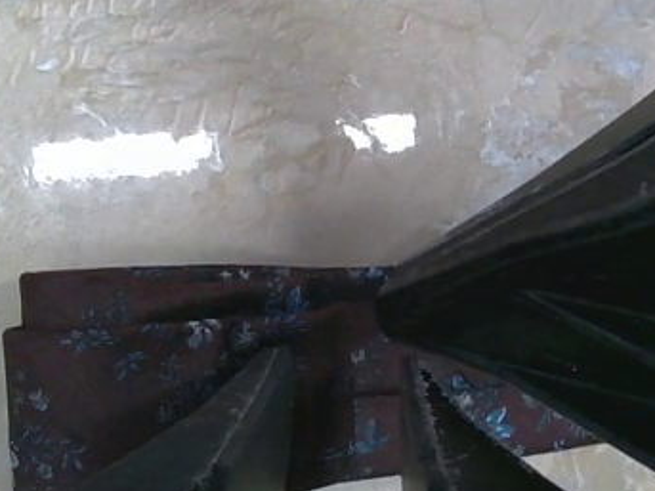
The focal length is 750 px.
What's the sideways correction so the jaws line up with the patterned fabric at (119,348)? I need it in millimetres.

left by 38

